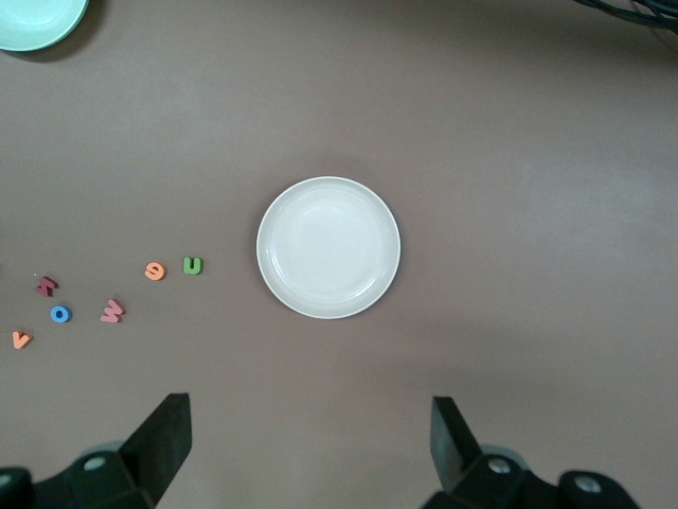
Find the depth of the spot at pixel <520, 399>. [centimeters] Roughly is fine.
63
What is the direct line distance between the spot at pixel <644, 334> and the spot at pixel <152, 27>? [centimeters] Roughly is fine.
84
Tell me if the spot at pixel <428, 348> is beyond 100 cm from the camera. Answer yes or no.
no
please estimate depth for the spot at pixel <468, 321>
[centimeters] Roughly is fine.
61
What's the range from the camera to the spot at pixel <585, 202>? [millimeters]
590
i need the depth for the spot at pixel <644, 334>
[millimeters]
616
